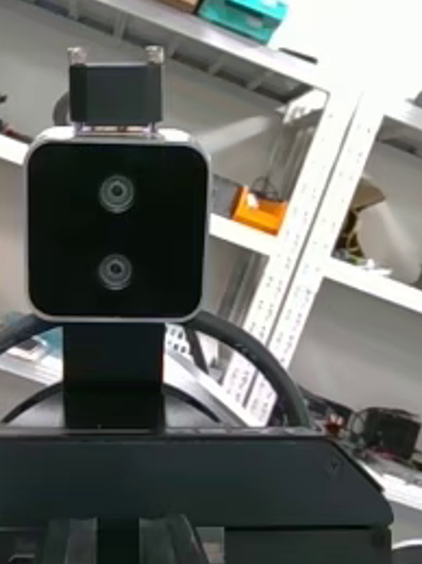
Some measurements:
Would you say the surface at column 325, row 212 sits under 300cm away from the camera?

Yes

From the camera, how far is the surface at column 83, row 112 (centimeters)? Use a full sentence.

Seen from the camera, the surface at column 83, row 112 lies at a depth of 21cm.

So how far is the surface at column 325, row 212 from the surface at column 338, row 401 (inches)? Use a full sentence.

The real-world distance between the surface at column 325, row 212 and the surface at column 338, row 401 is approximately 31in.

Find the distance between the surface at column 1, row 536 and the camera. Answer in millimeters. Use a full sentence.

Measured from the camera, the surface at column 1, row 536 is 171mm away.

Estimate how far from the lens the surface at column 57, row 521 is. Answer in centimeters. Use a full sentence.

The surface at column 57, row 521 appears at a camera distance of 16cm.

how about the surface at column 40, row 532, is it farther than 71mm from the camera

Yes

